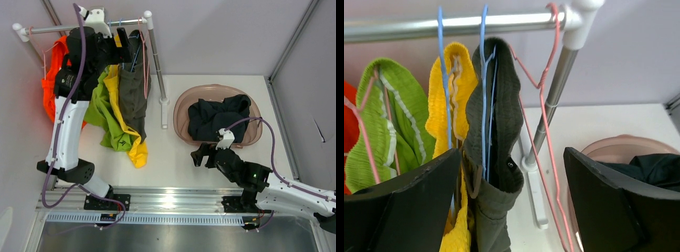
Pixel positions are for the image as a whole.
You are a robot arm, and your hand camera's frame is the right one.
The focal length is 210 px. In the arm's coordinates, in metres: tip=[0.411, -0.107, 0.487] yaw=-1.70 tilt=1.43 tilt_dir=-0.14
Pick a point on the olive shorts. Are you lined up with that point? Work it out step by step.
Olive shorts: pixel (504, 105)
Where the gripper would land if lowered vertically: (501, 187)
Error right in the image ≈ 0.004 m
Error up in the image ≈ 0.172 m
Image right, in the arm's axes = (cos(yaw), sin(yaw)) = (cos(-1.70), sin(-1.70)) = (-0.129, -0.992)
Image up, in the arm's axes = (-sin(yaw), cos(yaw)) = (0.992, -0.129)
Move = error right × image right + error up × image up = 0.004 × (-0.129, -0.992) + 0.172 × (0.992, -0.129) = (0.170, -0.026) m
Target = tip + move = (0.411, -0.107) + (0.170, -0.026) = (0.581, -0.133) m
Distance to move = √(0.170² + (-0.026)²) = 0.172 m
Lined up (within 0.02 m)? 0.172 ≥ 0.02, so no
